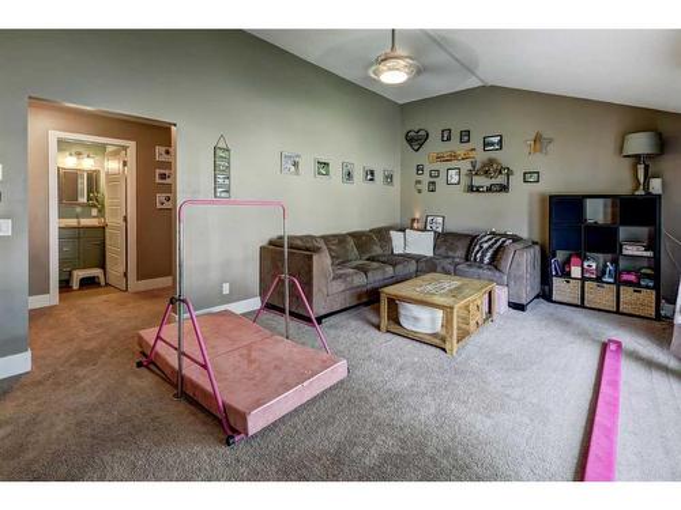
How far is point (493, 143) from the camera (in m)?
5.22
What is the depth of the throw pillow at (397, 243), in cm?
550.4
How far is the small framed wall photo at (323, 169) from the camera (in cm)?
496.9
